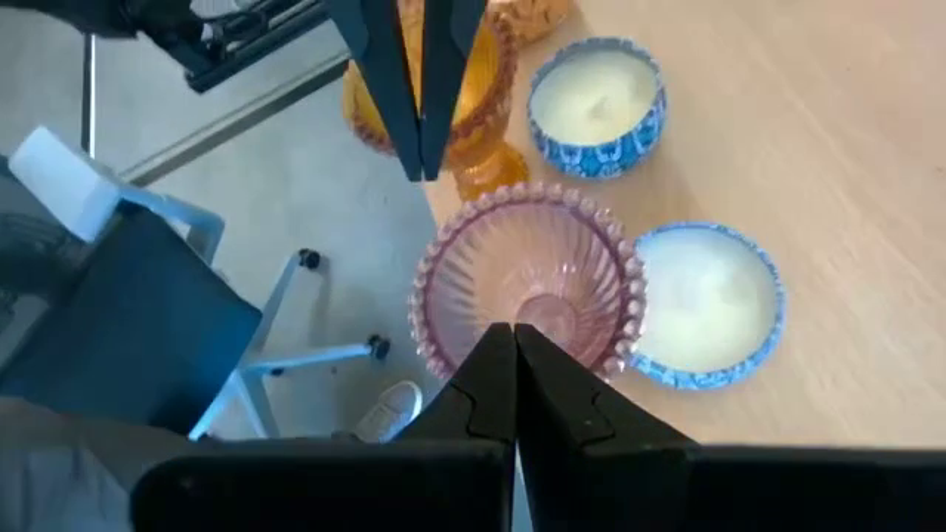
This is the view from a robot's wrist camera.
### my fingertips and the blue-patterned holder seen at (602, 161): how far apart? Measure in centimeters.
about 13.2 centimeters

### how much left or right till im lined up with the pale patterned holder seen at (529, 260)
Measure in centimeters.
0.8 centimeters to the right

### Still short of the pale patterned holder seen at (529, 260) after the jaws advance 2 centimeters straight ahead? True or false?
true

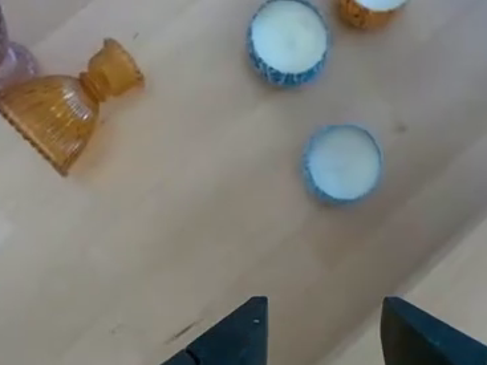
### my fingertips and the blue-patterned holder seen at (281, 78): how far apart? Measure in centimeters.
about 25.3 centimeters

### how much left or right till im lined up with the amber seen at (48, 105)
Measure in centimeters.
16.5 centimeters to the left

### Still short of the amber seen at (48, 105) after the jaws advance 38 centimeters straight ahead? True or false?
false

